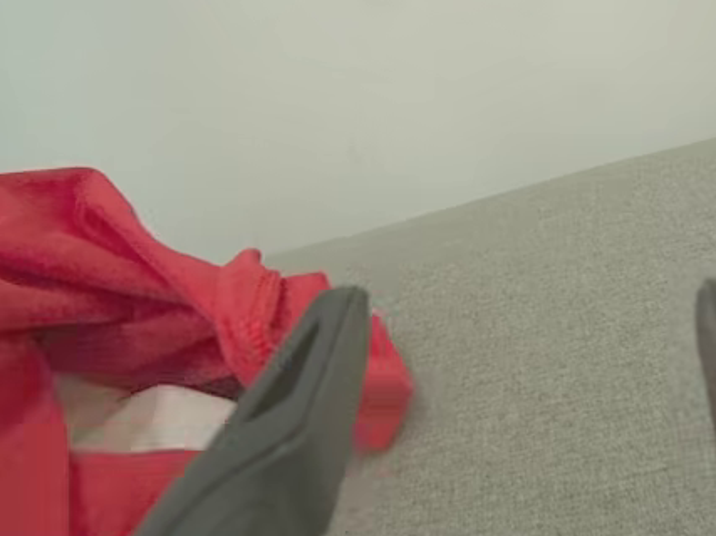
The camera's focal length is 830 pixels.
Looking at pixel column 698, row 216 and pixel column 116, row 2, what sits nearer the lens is pixel column 698, row 216.
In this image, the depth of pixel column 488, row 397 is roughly 11 inches.
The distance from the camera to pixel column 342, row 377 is 4 inches.
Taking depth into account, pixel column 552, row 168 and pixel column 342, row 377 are 21 inches apart.
